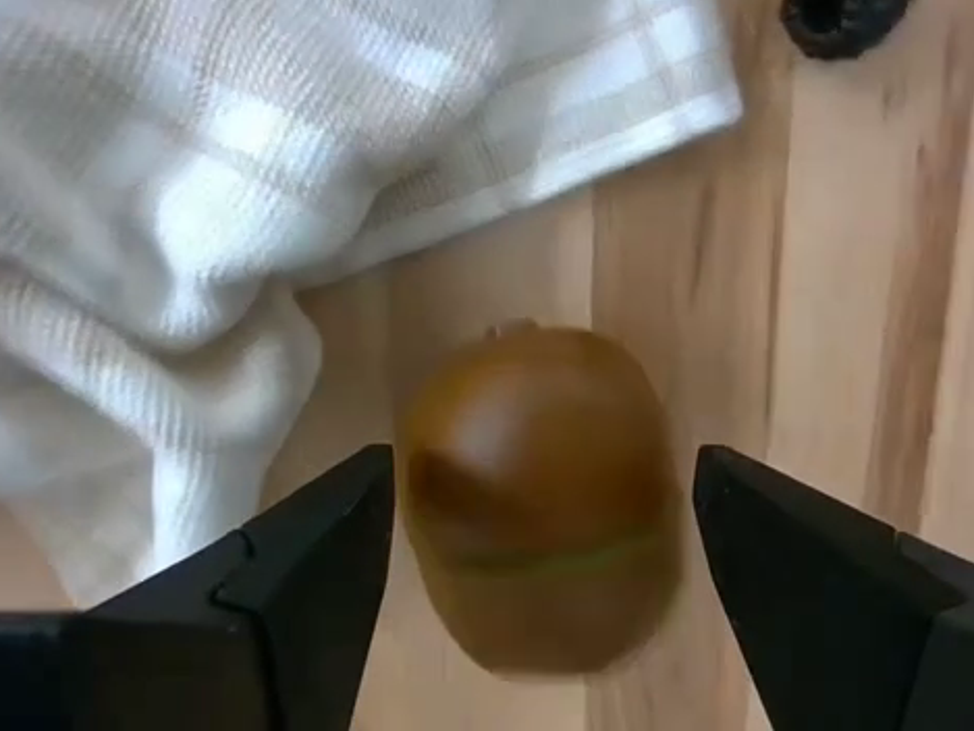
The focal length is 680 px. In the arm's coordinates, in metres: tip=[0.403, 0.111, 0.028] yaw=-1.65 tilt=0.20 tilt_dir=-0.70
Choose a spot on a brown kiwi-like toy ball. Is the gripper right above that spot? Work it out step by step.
Brown kiwi-like toy ball: pixel (536, 526)
Where the gripper would land: (550, 465)
Error right in the picture ≈ -0.002 m
Error up in the picture ≈ -0.011 m
Picture right, in the arm's axes = (cos(yaw), sin(yaw)) = (cos(-1.65), sin(-1.65)) = (-0.079, -0.997)
Picture up, in the arm's axes = (-sin(yaw), cos(yaw)) = (0.997, -0.079)
Move = error right * picture right + error up * picture up = -0.002 * (-0.079, -0.997) + (-0.011) * (0.997, -0.079) = (-0.011, 0.003) m
New position = tip + move = (0.403, 0.111) + (-0.011, 0.003) = (0.392, 0.114) m
Length of the move = sqrt((-0.011)^2 + 0.003^2) = 0.011 m
Lined up (within 0.02 m)? 0.011 < 0.02, so yes
